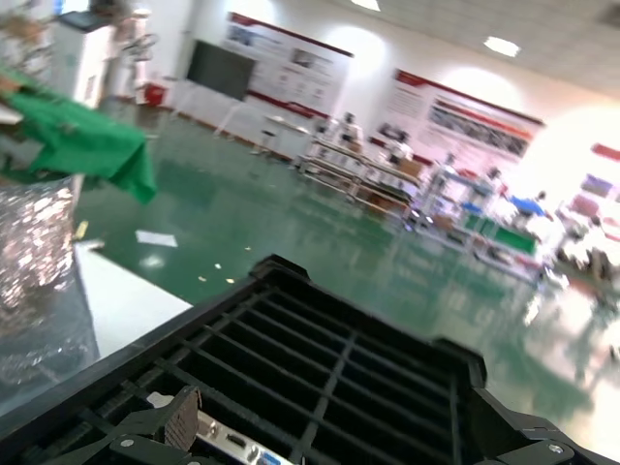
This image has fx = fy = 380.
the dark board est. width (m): 0.72
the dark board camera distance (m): 6.79
